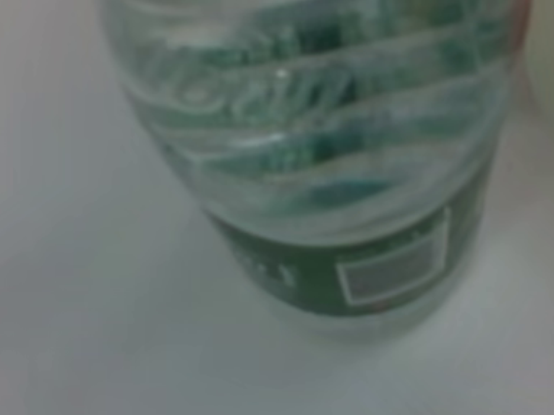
point (379, 247) camera depth: 14.2 cm
point (249, 214) depth estimate: 13.3 cm
straight-line distance point (25, 334) to point (441, 301): 10.7 cm
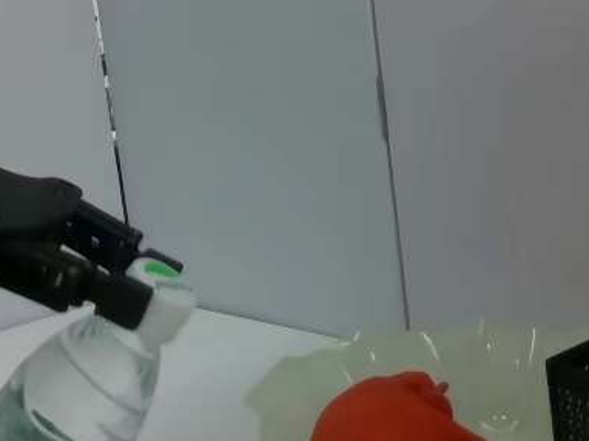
point (239, 310) camera depth: 86.8 cm
point (523, 352) depth estimate: 56.8 cm
straight-line distance point (523, 352) to point (397, 199): 16.2 cm
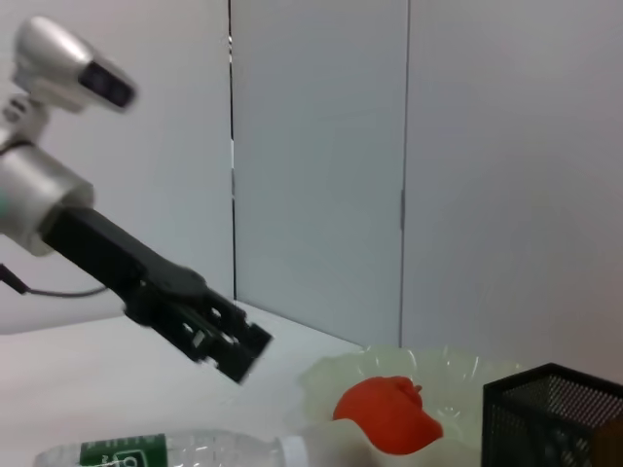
point (579, 442) camera depth: 31.4 cm
point (123, 398) depth estimate: 60.9 cm
straight-line distance point (546, 23) to point (429, 426): 36.4 cm
